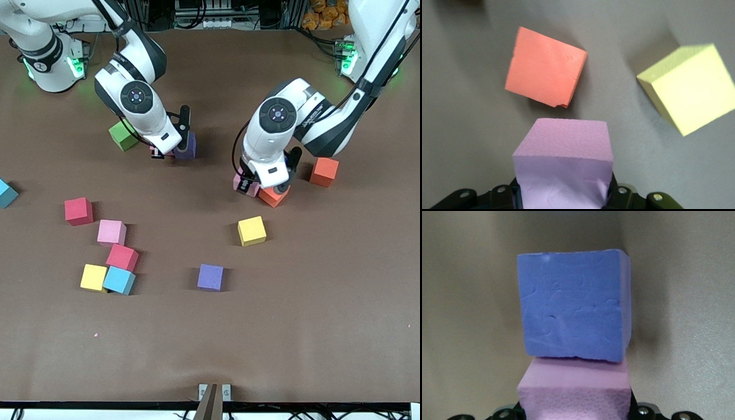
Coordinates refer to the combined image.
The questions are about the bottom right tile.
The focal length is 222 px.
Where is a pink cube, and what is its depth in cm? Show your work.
Pixel: (576, 405)
Edge pixels: (519, 401), (629, 401)
Apparent size = 629 - 519 = 110 px
True size: about 5.7 cm
Distance = focal length * true size / apparent size = 222 * 5.7 / 110 = 11.5 cm
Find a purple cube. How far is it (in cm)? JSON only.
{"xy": [575, 305], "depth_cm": 11.7}
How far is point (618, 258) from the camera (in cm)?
10.9
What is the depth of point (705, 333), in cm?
16.1
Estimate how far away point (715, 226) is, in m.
0.151
